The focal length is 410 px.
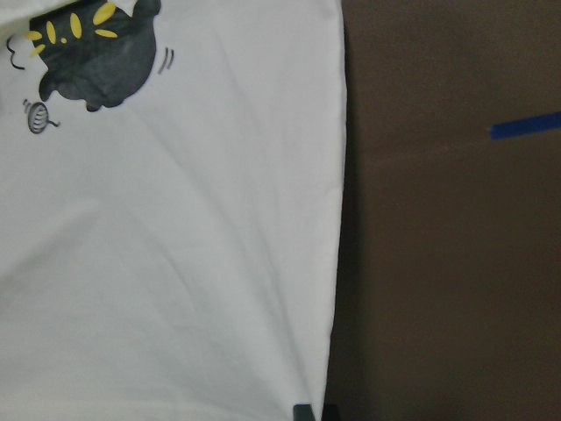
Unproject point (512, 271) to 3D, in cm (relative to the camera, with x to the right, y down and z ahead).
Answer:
(14.8, 4.0, 25.9)

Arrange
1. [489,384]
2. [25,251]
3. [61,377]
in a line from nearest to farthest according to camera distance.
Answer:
[489,384]
[61,377]
[25,251]

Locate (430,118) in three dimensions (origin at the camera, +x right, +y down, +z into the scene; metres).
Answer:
(0.101, -0.061, 0.274)

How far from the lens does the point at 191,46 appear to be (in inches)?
12.57

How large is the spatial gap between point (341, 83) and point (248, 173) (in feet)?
0.294

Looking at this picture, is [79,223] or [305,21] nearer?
[305,21]

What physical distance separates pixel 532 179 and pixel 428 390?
0.158 metres

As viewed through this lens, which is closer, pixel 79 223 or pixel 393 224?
pixel 393 224

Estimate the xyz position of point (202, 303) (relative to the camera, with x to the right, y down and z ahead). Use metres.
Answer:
(-0.057, 0.068, 0.292)

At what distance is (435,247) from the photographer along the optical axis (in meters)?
0.275

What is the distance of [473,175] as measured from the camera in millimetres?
265

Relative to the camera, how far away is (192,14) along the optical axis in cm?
31.3

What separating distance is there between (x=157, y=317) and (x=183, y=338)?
28 millimetres

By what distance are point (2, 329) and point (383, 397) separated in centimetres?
31.9

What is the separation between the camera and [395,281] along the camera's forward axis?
0.284 meters

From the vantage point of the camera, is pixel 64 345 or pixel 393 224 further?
pixel 64 345

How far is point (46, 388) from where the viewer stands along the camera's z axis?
12.68 inches

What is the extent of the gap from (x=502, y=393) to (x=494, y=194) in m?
0.132

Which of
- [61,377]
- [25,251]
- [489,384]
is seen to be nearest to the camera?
[489,384]

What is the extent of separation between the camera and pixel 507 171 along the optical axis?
257mm

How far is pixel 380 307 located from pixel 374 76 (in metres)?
0.161

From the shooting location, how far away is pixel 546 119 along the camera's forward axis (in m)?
0.250

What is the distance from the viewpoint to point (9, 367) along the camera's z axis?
33.5cm
